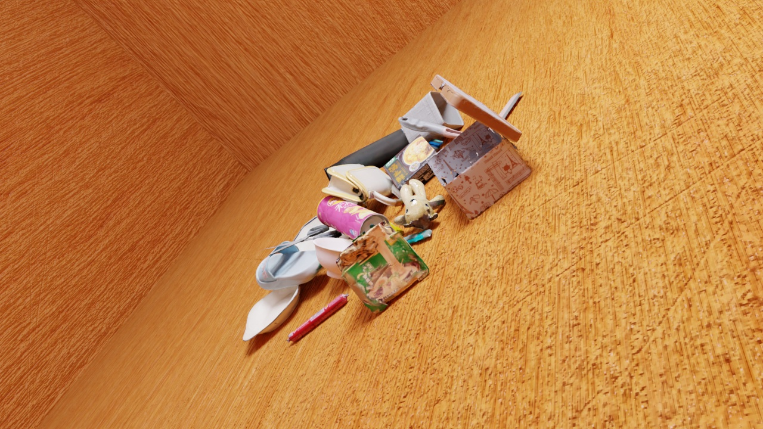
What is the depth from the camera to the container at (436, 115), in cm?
129.2
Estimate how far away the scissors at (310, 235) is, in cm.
119.8
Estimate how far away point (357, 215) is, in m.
1.098
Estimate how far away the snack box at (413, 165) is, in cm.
120.7
